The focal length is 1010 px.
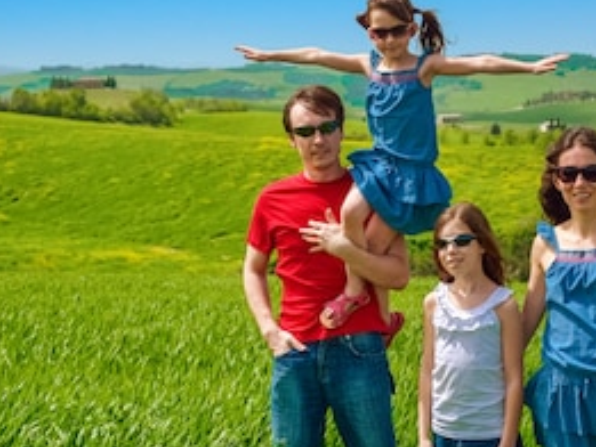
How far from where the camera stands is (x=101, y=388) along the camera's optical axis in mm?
7149

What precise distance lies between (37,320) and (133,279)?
1871 centimetres

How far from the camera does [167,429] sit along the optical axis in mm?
5372

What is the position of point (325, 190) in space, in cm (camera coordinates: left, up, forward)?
(-12, 15, 450)

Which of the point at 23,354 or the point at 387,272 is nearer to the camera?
the point at 387,272

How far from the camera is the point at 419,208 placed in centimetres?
422

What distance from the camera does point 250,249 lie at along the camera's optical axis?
4.68 meters

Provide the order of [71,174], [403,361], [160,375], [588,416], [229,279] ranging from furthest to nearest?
[71,174] → [229,279] → [403,361] → [160,375] → [588,416]

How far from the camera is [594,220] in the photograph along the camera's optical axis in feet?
13.9

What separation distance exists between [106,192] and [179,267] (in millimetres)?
17741

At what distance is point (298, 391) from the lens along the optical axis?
178 inches

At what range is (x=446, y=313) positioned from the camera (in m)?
4.42

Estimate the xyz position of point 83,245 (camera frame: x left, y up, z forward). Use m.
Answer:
(11.50, -1.16, 54.00)

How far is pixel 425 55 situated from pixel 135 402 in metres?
3.33

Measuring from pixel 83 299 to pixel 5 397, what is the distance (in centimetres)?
1160

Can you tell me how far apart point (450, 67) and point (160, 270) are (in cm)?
4293

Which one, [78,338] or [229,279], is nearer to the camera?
[78,338]

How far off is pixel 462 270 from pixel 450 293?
17 centimetres

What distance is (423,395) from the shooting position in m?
4.46

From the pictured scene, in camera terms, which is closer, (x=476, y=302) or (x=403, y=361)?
(x=476, y=302)

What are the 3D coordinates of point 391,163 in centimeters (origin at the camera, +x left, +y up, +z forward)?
(-40, 26, 428)

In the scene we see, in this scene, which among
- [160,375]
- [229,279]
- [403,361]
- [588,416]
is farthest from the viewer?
[229,279]

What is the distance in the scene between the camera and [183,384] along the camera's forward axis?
782 centimetres
